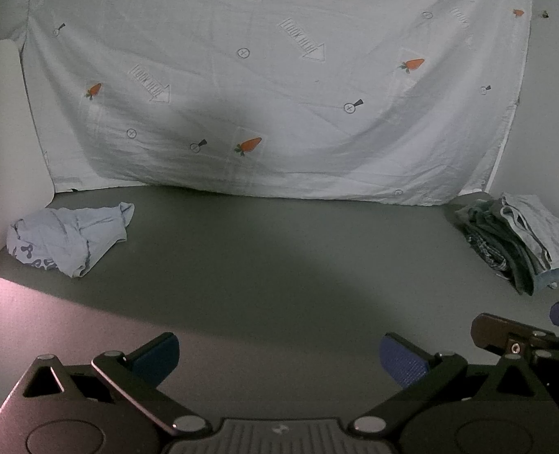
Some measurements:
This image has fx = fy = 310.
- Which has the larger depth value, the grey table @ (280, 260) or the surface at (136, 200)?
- The surface at (136, 200), I'd say.
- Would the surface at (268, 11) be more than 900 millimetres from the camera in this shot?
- No.
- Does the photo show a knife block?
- No.
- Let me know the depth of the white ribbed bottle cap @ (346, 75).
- I don't see a white ribbed bottle cap.
